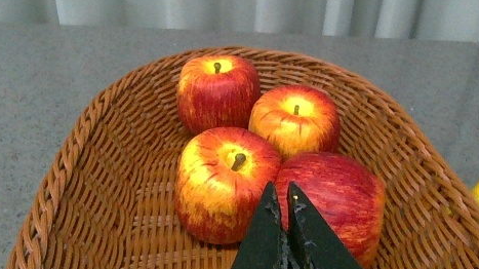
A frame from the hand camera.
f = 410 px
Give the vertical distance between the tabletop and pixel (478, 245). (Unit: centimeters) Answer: 6.4 cm
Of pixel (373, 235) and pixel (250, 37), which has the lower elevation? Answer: pixel (250, 37)
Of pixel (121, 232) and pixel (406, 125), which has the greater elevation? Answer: pixel (406, 125)
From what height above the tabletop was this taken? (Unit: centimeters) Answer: 22.5 cm
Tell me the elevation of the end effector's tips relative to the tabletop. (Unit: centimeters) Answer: 15.8 cm
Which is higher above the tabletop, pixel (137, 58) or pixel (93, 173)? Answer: pixel (93, 173)
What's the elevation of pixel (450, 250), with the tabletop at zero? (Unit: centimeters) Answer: 4.9 cm
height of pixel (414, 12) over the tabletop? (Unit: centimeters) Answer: 3.8 cm
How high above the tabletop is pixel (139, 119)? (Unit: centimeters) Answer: 3.9 cm
